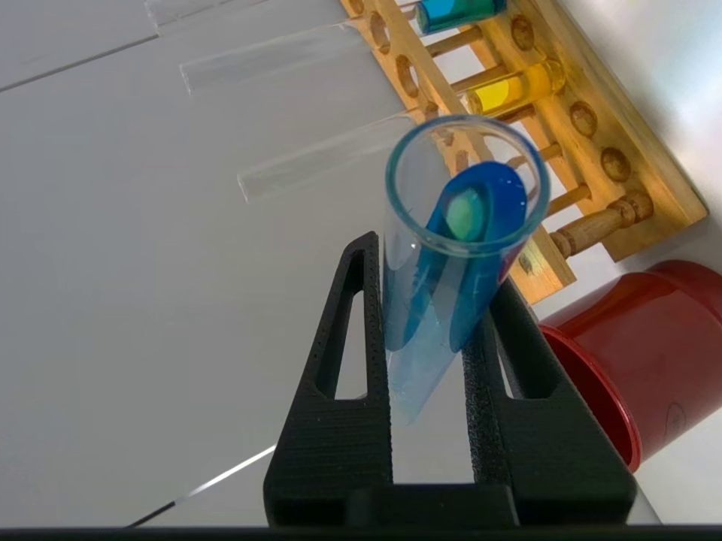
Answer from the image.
Taking depth into account, what's the distance between the surface at (261, 91) and the surface at (127, 490)? Answer: 37.1 cm
Who's farther from the camera here, the surface at (261, 91) or the surface at (127, 490)? Answer: the surface at (261, 91)
Of the two, the surface at (553, 101) and the surface at (44, 236), which one is farther back? Answer: the surface at (44, 236)
Which one is closer to the lens, the surface at (41, 314) or the surface at (669, 225), in this image? Answer: the surface at (669, 225)
How long would a straight line from the surface at (669, 225) to the surface at (553, 101) be? Answer: 9.2 cm
